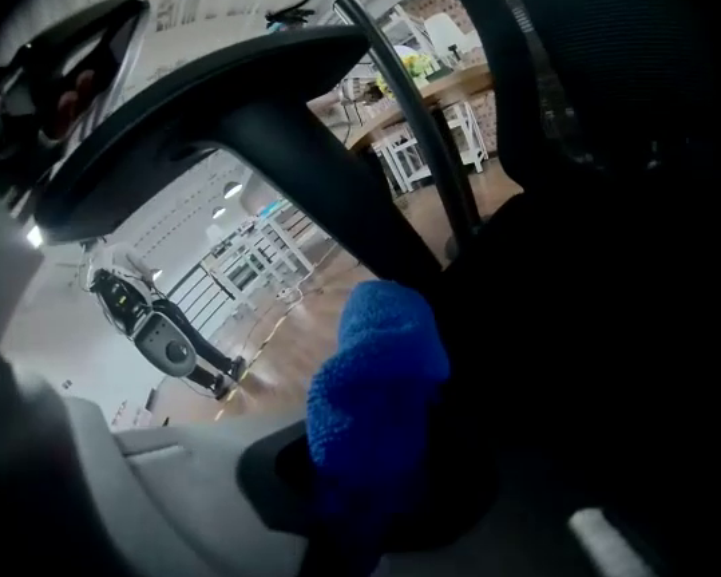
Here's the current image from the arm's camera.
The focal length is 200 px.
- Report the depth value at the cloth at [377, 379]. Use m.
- About 0.068 m
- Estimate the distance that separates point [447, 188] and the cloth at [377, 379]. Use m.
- About 0.436 m
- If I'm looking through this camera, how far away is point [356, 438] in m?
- About 0.062 m
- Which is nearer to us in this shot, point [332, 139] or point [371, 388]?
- Point [371, 388]
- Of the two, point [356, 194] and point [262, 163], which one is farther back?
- Point [356, 194]
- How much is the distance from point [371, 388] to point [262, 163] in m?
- About 0.142 m
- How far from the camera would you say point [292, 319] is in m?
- About 1.534 m
